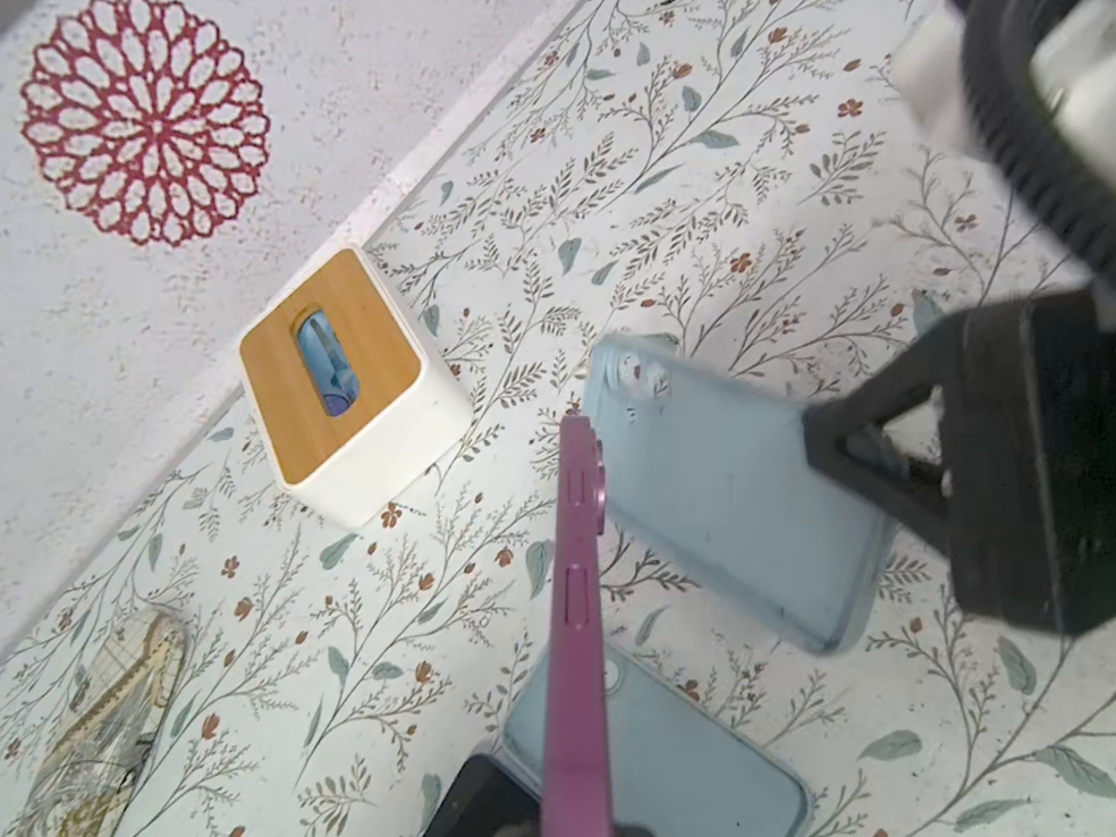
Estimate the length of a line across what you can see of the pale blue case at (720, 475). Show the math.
True size ~ 14.2 cm
Edge pixels: (586, 389), (878, 577)
Apparent size = sqrt((878 - 586)**2 + (577 - 389)**2) = 347 px
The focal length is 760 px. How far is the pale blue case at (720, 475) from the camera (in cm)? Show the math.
Distance from the camera = focal length * true size / apparent size = 760 * 14.2 / 347 = 31.1 cm
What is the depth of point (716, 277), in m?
0.492
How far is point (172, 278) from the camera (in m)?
0.635
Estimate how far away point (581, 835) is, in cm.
7.8
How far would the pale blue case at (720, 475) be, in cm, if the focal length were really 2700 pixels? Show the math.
Distance from the camera = focal length * true size / apparent size = 2700 * 14.2 / 347 = 110.5 cm
